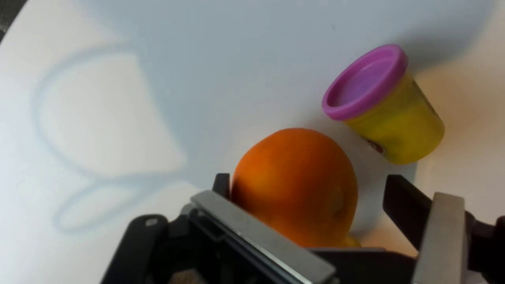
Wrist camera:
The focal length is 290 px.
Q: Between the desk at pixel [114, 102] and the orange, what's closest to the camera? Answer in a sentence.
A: Comparing the desk and the orange, the smaller distance from the camera belongs to the orange.
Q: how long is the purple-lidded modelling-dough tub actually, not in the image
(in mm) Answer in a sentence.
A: The estimated length of the purple-lidded modelling-dough tub is 67 mm.
